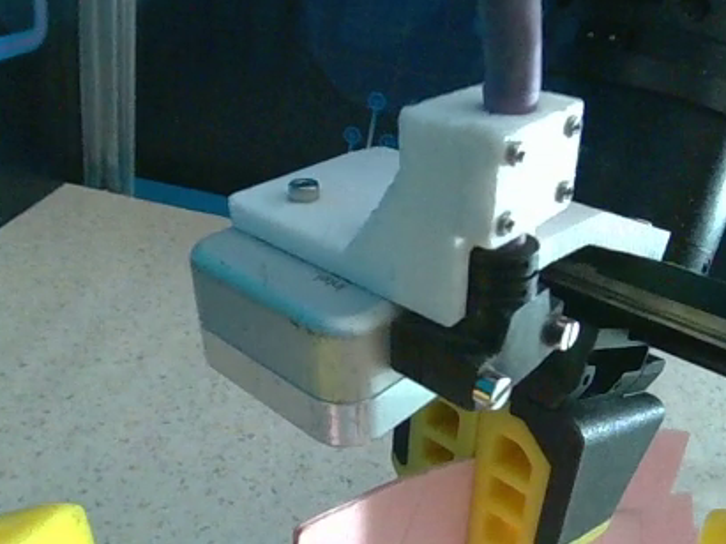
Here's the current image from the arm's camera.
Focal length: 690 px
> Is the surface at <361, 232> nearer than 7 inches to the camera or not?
yep
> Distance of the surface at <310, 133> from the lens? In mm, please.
715 millimeters, roughly.
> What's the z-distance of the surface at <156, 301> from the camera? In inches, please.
About 21.6 inches from the camera.
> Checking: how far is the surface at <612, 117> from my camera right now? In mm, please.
148 millimeters.
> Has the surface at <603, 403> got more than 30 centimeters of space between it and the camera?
nope
